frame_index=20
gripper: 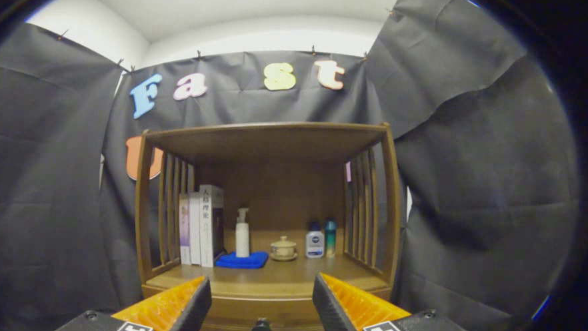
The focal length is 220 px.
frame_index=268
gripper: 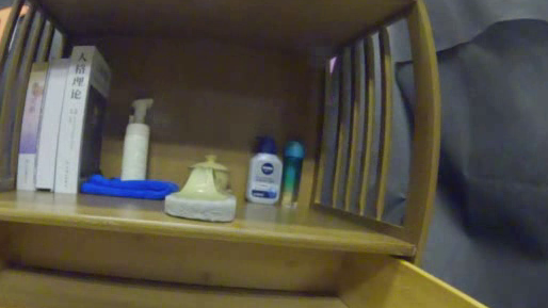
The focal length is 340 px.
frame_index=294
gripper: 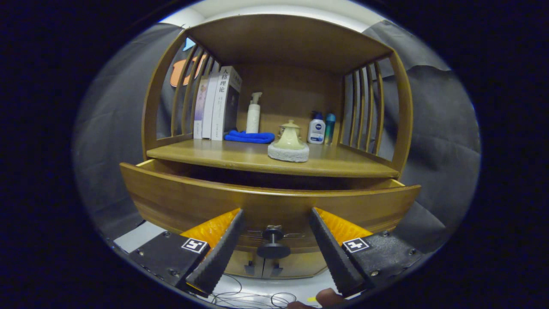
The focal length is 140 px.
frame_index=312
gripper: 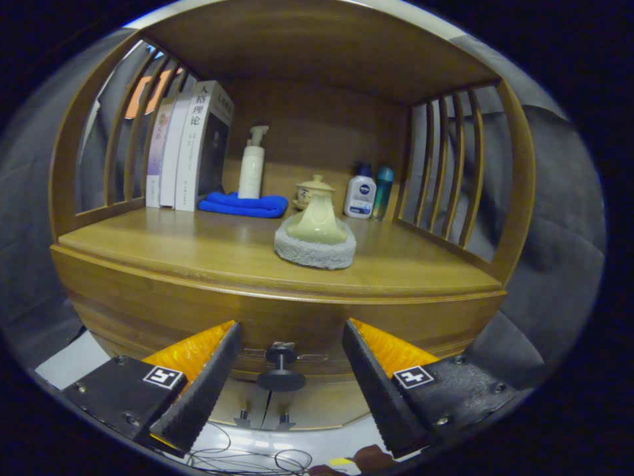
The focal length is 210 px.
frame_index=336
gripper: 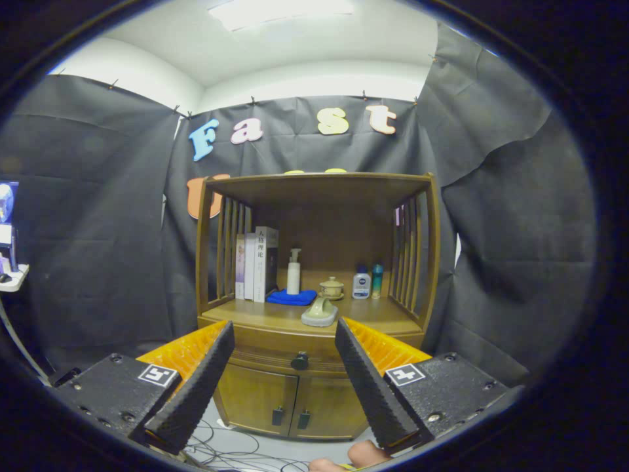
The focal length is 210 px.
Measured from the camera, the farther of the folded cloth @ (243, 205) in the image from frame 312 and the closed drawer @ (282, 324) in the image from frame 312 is the folded cloth.
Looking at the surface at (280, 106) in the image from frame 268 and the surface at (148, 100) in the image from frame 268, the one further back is the surface at (280, 106) in the image from frame 268.
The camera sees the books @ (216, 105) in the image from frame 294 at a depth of 34.4 centimetres.
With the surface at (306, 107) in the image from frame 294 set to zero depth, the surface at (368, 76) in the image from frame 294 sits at -22.0 centimetres.
